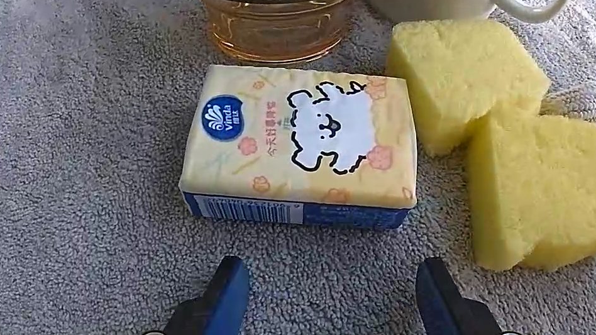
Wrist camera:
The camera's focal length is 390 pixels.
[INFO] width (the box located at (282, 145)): 7.3 cm.
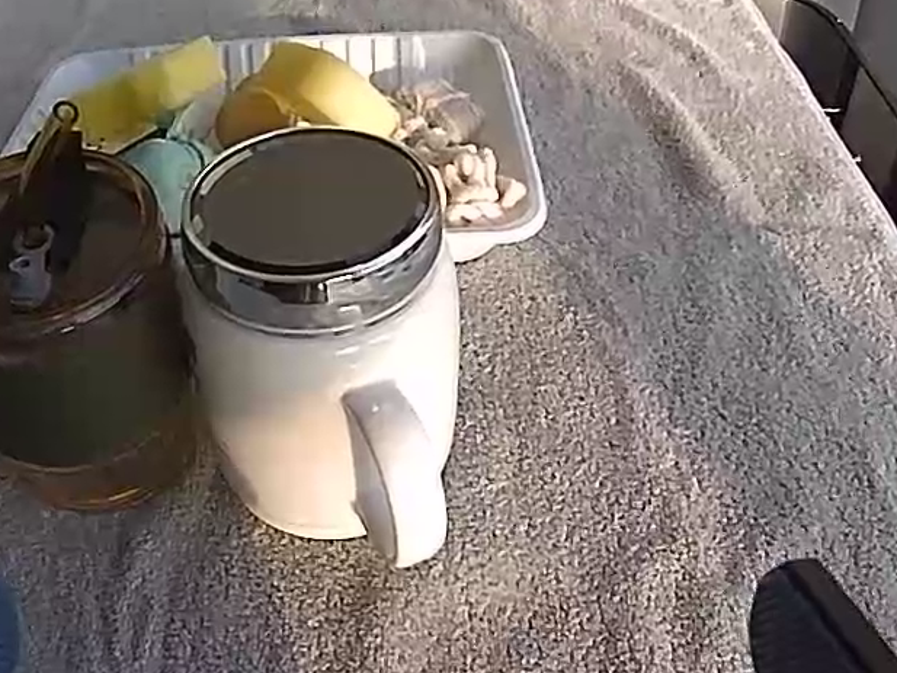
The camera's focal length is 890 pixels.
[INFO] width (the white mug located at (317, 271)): 7.8 cm.
